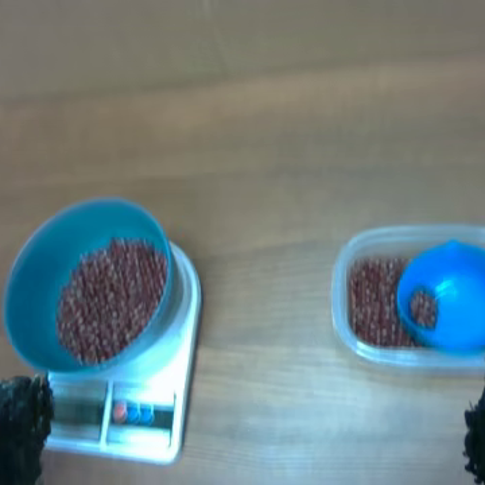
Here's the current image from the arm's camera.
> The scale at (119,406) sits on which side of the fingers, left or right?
left
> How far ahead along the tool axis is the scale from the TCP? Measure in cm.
roughly 24.8 centimetres
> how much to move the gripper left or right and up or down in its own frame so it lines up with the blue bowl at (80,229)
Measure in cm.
19.6 centimetres left, then 10.6 centimetres down
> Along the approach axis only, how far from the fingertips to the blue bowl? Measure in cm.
roughly 34.1 centimetres
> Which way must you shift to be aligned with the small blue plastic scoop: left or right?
right
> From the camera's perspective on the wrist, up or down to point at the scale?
down
